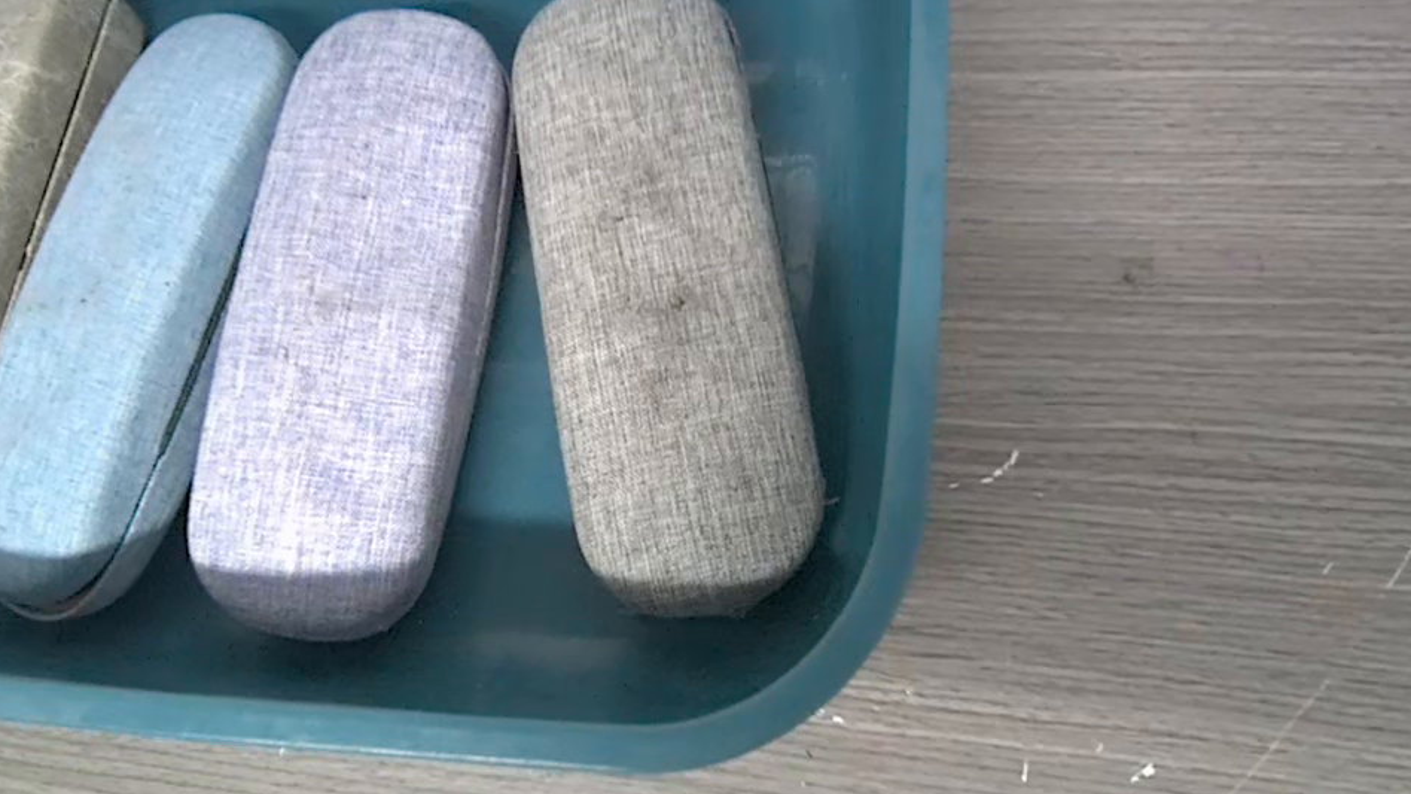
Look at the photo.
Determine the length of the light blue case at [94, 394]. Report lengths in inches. 5.8 in.
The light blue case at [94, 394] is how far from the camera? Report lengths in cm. 23.7 cm.
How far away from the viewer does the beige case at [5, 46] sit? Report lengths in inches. 10.8 in.
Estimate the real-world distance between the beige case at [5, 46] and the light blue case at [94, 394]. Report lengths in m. 0.109 m.
